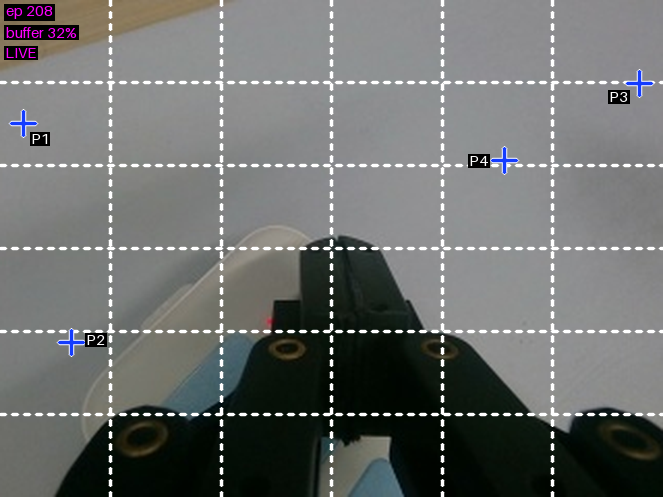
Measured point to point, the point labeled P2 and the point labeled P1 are 8 centimetres apart.
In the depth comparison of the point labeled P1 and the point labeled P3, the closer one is the point labeled P1.
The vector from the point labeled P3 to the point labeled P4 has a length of 10 centimetres.
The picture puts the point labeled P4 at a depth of 19 centimetres.
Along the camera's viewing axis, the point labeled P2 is 12 centimetres out.
